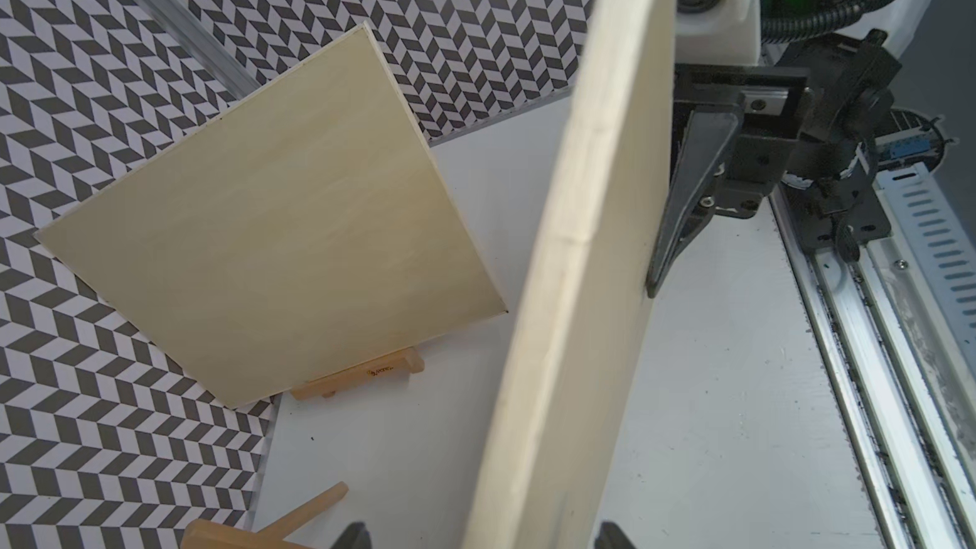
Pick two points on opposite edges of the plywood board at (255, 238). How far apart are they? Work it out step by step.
Real size ≈ 27.5 cm
Endpoints: (201, 128), (323, 375)
Size in pixels = sqrt((323 - 201)^2 + (375 - 128)^2) = 275 px
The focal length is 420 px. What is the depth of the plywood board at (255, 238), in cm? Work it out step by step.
Distance from the camera = focal length * real size / size in pixels = 420 * 27.5 / 275 = 42.0 cm
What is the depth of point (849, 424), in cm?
34.8
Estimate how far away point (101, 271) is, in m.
0.428
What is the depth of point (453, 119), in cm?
77.5
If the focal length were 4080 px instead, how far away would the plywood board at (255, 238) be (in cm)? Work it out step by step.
Distance from the camera = focal length * real size / size in pixels = 4080 * 27.5 / 275 = 408.0 cm
